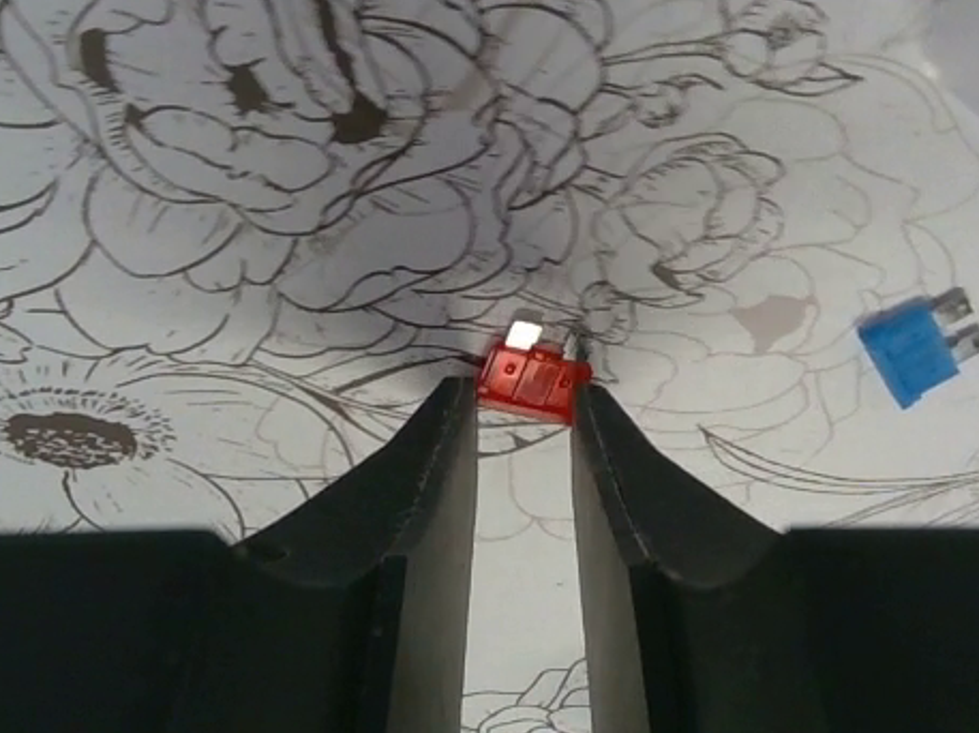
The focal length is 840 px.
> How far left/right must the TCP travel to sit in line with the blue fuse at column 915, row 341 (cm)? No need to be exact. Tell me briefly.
Approximately 7 centimeters to the right.
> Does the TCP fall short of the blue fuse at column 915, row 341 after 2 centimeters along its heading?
nope
